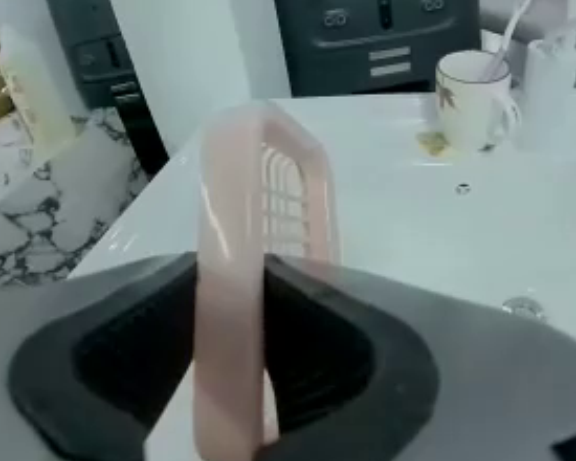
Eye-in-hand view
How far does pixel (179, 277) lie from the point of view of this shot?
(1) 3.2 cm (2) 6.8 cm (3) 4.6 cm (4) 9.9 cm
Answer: (4) 9.9 cm
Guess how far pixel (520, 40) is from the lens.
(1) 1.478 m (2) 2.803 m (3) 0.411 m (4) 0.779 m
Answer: (4) 0.779 m
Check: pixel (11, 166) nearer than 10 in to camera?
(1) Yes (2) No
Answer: (2) No
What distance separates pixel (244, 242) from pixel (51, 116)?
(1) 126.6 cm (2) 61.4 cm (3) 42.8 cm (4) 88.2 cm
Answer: (2) 61.4 cm
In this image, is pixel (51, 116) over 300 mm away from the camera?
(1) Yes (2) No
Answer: (1) Yes
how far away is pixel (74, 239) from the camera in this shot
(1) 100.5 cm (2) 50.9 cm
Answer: (2) 50.9 cm
